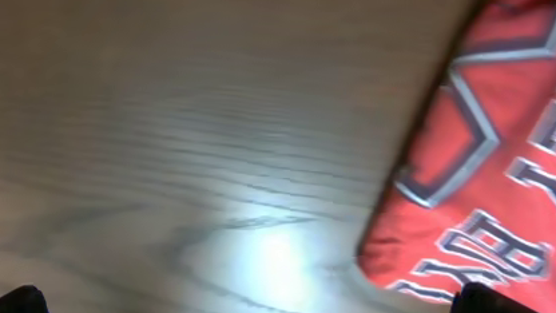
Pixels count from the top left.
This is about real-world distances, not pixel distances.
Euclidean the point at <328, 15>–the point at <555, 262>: 0.171 meters.
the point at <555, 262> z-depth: 0.224 meters.
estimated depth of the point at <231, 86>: 0.247 meters.
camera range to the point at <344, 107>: 0.252 meters.
